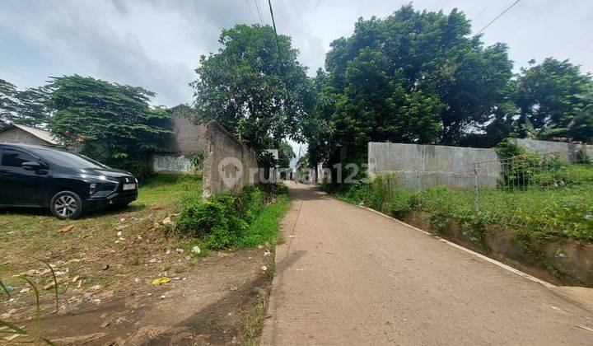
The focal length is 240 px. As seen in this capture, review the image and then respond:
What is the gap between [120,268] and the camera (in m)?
3.37

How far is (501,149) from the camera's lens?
11.9m

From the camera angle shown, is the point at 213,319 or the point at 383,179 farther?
the point at 383,179

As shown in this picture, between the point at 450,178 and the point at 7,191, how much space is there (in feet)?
45.7

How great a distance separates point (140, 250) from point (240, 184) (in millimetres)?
4098

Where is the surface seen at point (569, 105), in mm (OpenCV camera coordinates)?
(18239, -4539, 16297)

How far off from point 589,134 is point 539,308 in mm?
21340

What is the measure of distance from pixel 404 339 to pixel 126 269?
3519mm

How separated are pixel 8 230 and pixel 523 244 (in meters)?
8.42

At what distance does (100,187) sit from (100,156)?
13.0 metres

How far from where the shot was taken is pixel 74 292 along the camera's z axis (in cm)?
279

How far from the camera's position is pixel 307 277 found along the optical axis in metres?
3.40

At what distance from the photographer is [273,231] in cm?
560

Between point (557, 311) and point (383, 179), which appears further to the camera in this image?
point (383, 179)

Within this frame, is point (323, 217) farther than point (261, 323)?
Yes

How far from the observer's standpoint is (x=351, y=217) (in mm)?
7848

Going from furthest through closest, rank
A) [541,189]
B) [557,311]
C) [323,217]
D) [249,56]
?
[249,56] > [323,217] > [541,189] > [557,311]

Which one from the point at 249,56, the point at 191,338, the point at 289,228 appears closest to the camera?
the point at 191,338

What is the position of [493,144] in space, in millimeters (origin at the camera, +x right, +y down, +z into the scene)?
(14124, -2035, 17469)

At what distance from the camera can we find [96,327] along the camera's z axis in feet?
7.36

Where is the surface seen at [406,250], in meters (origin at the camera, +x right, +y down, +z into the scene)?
(2.07, 1.47, 4.60)

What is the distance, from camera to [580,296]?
287 centimetres

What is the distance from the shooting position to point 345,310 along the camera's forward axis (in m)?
2.61
